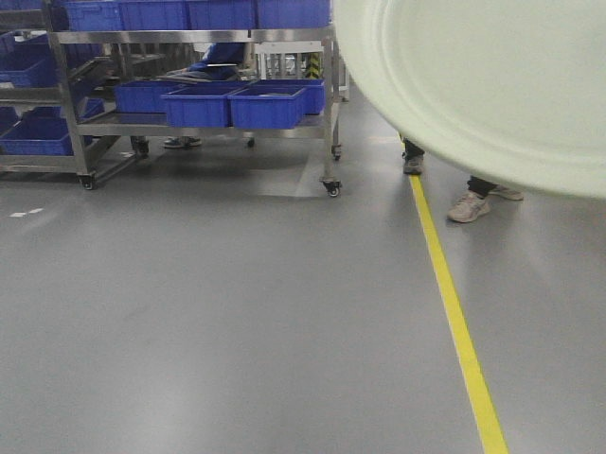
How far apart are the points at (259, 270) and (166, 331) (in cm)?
47.3
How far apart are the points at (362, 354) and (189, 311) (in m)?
0.633
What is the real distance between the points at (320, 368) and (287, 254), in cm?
72.5
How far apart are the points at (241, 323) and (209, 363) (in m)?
0.201
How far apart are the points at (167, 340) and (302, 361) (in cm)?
45.5
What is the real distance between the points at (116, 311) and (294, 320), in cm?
64.6
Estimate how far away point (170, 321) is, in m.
1.602
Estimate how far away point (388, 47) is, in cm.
24.1
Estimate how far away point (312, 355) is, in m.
1.431
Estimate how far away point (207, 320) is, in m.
1.604
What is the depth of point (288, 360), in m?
1.411
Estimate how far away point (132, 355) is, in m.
1.449
